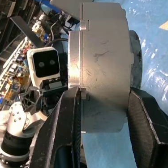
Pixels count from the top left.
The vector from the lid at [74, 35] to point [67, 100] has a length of 0.046 metres.
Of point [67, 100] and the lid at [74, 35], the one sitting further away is the lid at [74, 35].
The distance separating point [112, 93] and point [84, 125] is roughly 0.026 metres.
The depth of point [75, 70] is 0.096 metres.
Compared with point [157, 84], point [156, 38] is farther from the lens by 0.041 metres.
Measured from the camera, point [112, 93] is 0.090 metres away.
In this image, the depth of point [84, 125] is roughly 0.100 metres.
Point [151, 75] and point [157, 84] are 0.021 metres apart.
